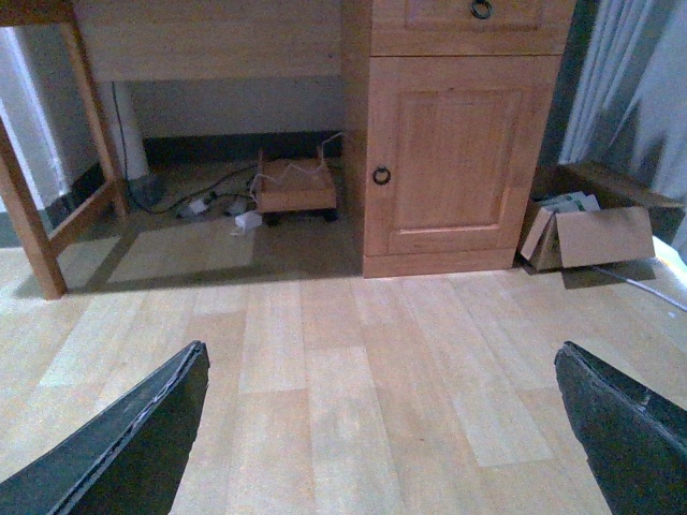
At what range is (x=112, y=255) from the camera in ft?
3.99

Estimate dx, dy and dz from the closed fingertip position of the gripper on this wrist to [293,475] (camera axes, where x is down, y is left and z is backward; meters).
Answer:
(0.305, 0.085, -0.552)

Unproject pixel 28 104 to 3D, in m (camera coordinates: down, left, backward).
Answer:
(-0.428, 0.853, -1.145)

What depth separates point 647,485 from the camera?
7.5 centimetres

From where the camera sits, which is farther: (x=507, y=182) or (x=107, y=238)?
(x=107, y=238)

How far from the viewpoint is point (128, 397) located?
3.04 inches

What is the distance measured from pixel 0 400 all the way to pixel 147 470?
0.95 m

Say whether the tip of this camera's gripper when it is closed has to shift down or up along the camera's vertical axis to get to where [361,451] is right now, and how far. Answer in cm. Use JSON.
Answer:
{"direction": "down", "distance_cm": 28.3}

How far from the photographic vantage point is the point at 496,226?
1.10m

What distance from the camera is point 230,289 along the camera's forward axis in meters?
1.08

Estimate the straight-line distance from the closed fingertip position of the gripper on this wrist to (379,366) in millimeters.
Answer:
777

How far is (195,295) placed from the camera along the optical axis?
1057 millimetres

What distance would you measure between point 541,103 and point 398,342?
61.6 centimetres

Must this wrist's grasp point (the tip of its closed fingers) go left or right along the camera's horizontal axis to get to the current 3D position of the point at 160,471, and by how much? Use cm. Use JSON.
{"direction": "left", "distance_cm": 4.2}

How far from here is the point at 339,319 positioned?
0.98m

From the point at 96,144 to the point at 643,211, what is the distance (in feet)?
5.18

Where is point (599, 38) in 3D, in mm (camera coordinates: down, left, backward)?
(-627, -713, -1180)

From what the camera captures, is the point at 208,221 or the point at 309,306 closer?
the point at 309,306

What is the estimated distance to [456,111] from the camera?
3.061 feet

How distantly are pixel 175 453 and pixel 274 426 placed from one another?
2.286 ft

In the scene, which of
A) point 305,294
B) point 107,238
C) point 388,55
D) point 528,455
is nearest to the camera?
point 528,455

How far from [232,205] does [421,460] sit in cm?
109.3

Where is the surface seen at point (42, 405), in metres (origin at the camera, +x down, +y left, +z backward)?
(0.260, 0.550, -0.772)

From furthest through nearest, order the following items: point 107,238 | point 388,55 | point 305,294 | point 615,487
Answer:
point 107,238 > point 305,294 > point 388,55 > point 615,487

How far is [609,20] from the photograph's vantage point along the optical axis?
1.16 metres

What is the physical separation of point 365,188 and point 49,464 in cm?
96.9

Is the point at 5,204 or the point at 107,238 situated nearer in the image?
the point at 5,204
